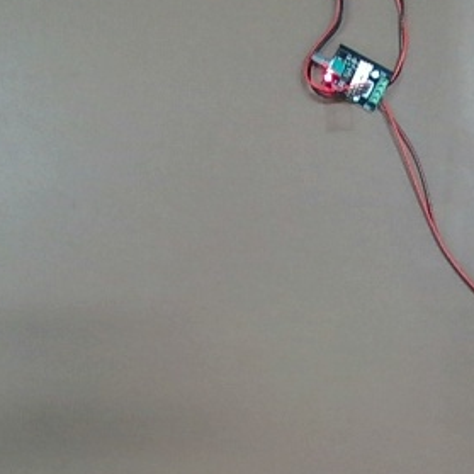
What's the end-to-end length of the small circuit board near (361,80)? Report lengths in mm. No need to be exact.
about 49 millimetres
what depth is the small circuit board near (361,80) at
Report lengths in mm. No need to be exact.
about 527 millimetres
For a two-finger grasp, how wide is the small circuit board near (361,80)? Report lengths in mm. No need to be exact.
about 33 millimetres
